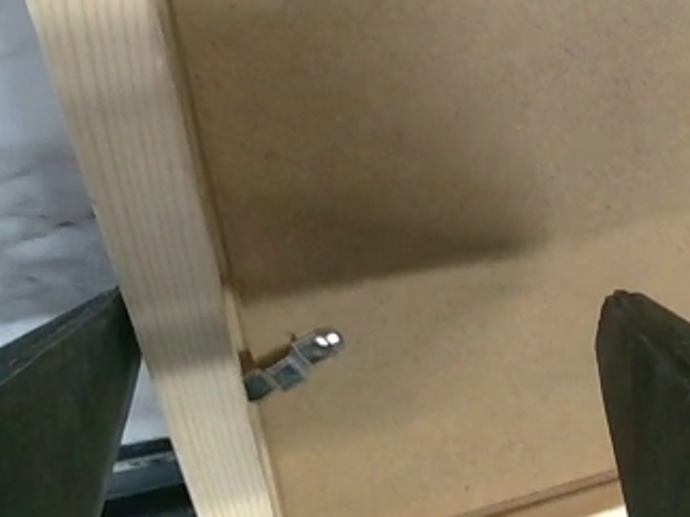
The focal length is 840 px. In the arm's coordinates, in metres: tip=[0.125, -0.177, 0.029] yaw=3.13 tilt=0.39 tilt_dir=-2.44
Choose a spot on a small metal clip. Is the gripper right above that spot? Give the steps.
Small metal clip: pixel (284, 369)
Spot straight below the gripper: (357, 271)
Offset right in the image ≈ -0.017 m
Offset up in the image ≈ -0.021 m
Image right, in the arm's axes = (cos(yaw), sin(yaw)) = (cos(3.13), sin(3.13)) = (-1.000, 0.012)
Image up, in the arm's axes = (-sin(yaw), cos(yaw)) = (-0.012, -1.000)
Move = offset right × image right + offset up × image up = -0.017 × (-1.000, 0.012) + (-0.021) × (-0.012, -1.000) = (0.017, 0.021) m
New position = tip + move = (0.125, -0.177) + (0.017, 0.021) = (0.142, -0.156) m
Length of the move = √(0.017² + 0.021²) = 0.027 m
Lined up (within 0.02 m)? 0.027 ≥ 0.02, so no
